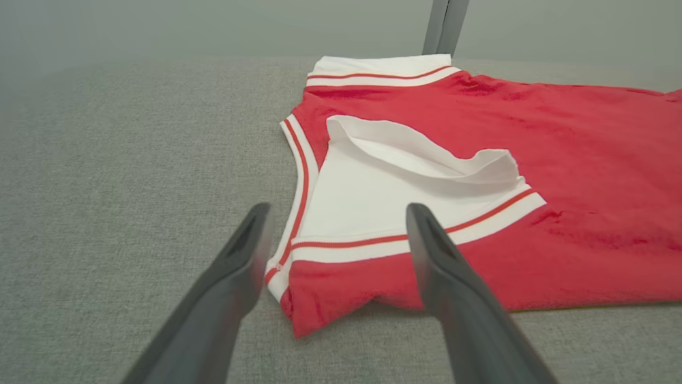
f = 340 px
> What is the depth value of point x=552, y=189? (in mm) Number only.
241
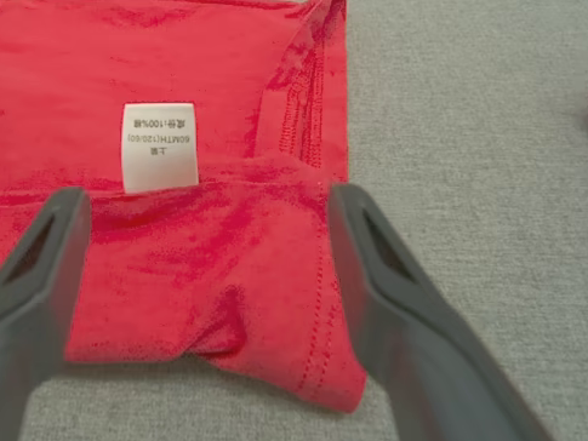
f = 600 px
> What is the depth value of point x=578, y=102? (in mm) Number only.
306
